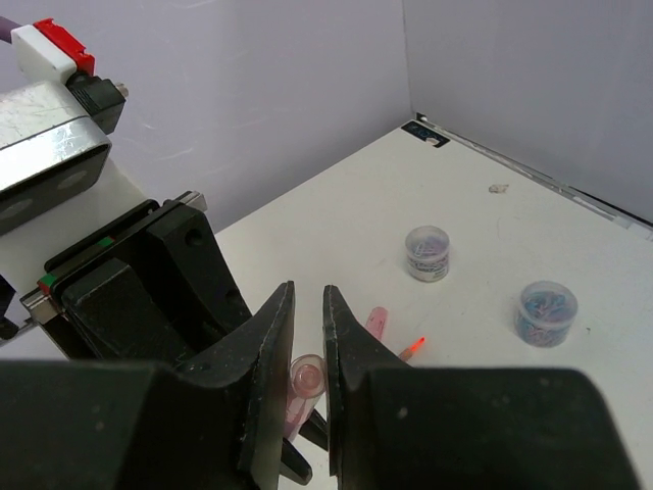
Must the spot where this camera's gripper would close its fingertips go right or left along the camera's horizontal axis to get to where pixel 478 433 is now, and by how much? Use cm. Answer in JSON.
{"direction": "right", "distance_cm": 1.8}

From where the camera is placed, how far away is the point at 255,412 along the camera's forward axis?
6.5 centimetres

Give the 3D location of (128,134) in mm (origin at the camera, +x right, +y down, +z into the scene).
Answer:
(-301, -176, 599)

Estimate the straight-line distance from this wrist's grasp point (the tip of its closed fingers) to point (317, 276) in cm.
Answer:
42.5

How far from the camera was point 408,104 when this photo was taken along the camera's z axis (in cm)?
86.3

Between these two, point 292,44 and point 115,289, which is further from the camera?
point 292,44

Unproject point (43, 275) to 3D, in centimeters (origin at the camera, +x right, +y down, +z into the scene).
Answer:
(-9.5, 0.8, 13.3)

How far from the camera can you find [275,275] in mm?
593

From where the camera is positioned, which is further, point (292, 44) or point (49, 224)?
point (292, 44)

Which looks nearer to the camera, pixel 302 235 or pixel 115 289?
pixel 115 289

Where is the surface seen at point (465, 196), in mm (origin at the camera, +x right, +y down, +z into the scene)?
(211, -83, 607)

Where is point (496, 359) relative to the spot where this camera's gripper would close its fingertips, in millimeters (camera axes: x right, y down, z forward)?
(196, 105, 296)

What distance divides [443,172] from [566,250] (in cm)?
22.4

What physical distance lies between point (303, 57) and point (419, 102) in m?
0.29

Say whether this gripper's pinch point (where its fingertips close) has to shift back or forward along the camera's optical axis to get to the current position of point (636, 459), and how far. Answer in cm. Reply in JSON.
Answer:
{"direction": "forward", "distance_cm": 21.2}

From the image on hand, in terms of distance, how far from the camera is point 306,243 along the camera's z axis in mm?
619

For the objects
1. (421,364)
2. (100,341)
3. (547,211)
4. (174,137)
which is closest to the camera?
(100,341)

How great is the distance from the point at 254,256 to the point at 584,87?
528mm

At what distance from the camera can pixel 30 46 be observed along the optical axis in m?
0.11

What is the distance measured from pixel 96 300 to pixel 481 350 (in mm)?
424

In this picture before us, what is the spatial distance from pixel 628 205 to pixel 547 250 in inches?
7.26

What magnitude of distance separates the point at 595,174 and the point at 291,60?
0.51 meters

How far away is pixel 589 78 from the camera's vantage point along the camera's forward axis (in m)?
0.53

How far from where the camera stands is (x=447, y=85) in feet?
2.46

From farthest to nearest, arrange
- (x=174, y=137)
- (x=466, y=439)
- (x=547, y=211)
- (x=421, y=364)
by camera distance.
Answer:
(x=174, y=137)
(x=547, y=211)
(x=421, y=364)
(x=466, y=439)

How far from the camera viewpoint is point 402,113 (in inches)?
33.15

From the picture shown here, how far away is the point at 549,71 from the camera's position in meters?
0.57
